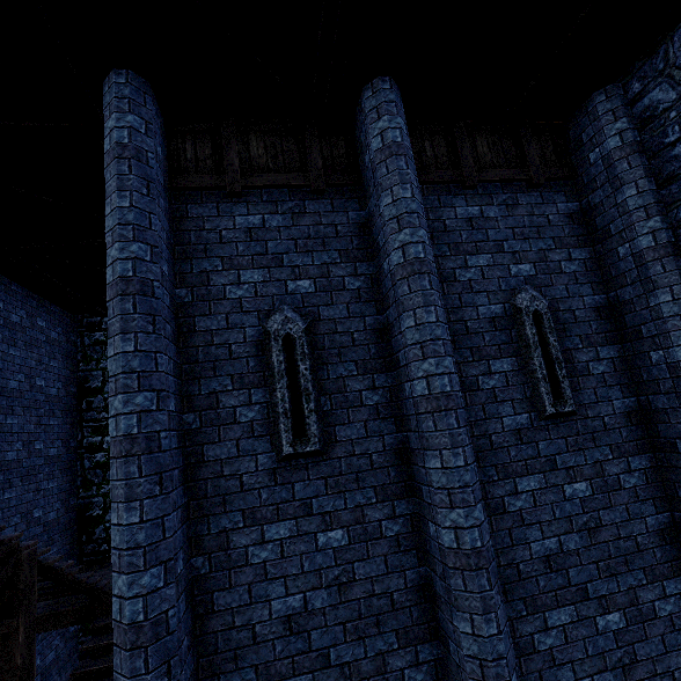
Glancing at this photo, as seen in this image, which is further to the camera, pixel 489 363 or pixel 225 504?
pixel 489 363

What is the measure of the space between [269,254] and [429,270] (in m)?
2.03

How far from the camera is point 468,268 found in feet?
17.0

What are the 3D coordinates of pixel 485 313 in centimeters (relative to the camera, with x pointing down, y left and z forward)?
(-37, -198, 507)

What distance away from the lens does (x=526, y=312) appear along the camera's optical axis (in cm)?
505

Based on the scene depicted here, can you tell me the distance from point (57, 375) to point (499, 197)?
36.3 feet

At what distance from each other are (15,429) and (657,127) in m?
12.5

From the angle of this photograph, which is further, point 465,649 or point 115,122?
point 115,122

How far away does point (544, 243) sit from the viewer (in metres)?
5.49

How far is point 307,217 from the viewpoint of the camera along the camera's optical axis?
4.98 meters

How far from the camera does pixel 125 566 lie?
3029 mm

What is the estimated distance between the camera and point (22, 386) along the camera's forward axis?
8.29 m

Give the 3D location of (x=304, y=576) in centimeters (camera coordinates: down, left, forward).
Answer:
(256, 39, 397)

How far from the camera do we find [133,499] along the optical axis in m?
3.16

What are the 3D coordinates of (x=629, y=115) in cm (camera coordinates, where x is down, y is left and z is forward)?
(-311, -400, 520)

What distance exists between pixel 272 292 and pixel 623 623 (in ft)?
19.1

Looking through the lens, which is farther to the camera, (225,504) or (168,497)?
(225,504)

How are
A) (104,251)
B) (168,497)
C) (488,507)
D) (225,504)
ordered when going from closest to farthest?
(168,497) < (225,504) < (488,507) < (104,251)

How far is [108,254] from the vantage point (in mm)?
3751

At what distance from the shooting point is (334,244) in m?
4.95

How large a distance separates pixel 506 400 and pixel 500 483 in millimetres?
1040

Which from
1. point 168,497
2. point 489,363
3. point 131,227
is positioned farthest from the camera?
point 489,363

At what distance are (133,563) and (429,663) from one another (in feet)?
10.8
